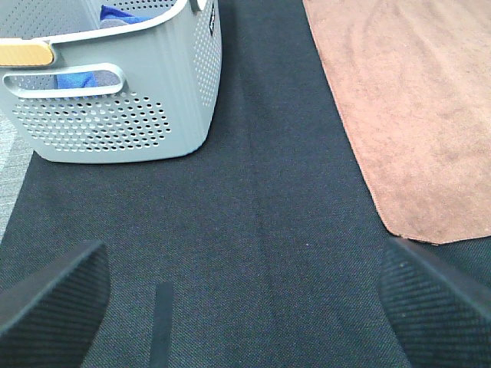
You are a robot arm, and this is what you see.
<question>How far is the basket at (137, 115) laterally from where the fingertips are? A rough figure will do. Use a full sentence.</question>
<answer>Centering the tool tip on the basket at (137, 115) calls for a sideways translation of 11 centimeters to the left.</answer>
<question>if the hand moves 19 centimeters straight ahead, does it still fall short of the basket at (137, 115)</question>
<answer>Yes.</answer>
